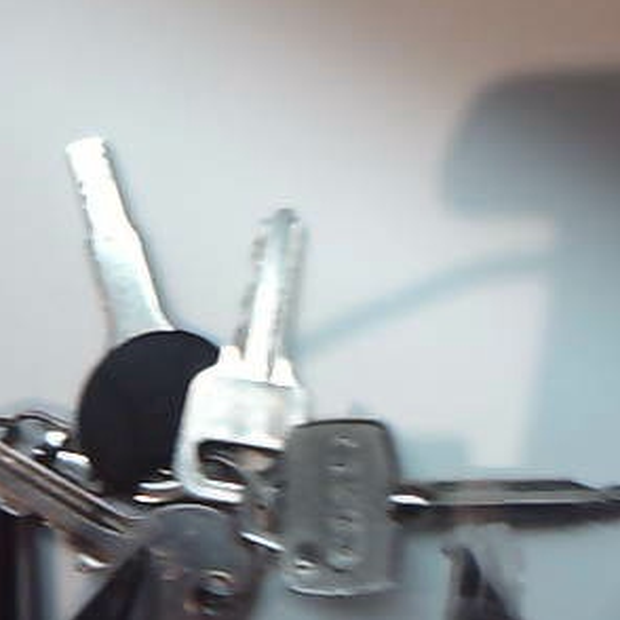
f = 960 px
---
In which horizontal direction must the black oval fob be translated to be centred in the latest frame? right
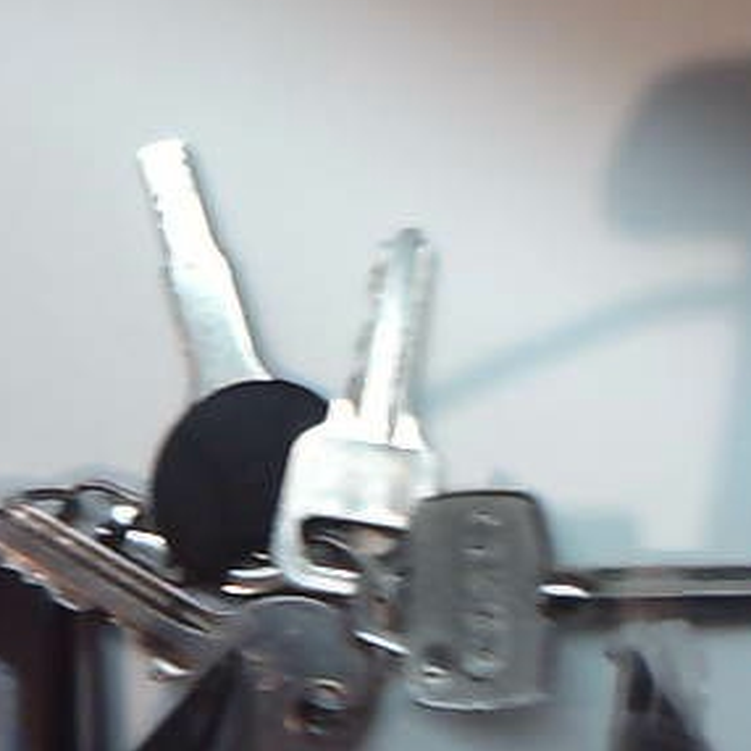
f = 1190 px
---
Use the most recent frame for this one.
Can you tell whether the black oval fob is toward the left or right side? left
